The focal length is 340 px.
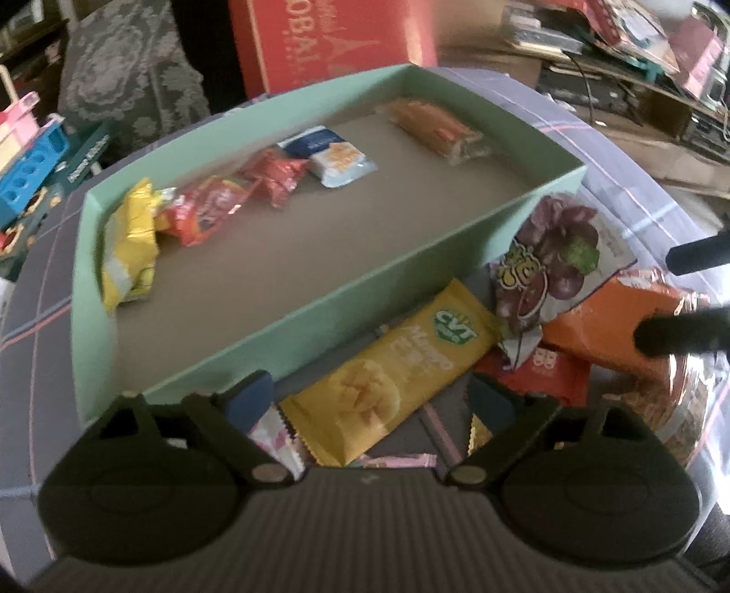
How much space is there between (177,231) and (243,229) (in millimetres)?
55

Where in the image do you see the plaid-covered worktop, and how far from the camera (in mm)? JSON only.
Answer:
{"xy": [625, 189], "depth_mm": 292}

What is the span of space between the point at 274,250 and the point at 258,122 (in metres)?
0.15

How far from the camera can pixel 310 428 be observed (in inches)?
6.69

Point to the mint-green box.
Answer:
(320,292)

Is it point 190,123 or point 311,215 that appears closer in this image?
point 311,215

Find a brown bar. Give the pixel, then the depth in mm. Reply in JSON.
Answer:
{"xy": [436, 128], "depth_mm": 289}

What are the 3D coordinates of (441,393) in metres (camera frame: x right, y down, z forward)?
(0.043, 0.059, 0.188)

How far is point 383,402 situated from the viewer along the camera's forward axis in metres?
0.17

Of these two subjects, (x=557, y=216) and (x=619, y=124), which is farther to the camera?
(x=619, y=124)

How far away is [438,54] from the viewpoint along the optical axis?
0.57 meters

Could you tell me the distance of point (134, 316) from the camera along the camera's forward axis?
0.22 metres

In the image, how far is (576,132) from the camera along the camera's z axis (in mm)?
354

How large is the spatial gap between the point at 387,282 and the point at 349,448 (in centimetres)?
8.8

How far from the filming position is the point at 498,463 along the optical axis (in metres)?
0.06

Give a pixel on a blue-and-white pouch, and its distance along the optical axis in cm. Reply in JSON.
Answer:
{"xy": [336, 158], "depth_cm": 28.5}

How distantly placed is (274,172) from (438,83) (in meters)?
0.20

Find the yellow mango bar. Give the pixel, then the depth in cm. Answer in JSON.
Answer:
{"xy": [388, 379], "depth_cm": 18.0}

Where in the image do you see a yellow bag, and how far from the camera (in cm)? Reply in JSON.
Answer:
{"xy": [130, 242], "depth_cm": 20.5}

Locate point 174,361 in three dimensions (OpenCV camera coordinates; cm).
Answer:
(-13.1, 4.6, 20.0)

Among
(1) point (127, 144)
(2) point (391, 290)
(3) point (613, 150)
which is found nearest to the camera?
(2) point (391, 290)

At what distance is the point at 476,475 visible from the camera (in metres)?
0.06

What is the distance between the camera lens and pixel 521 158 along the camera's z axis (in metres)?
0.27
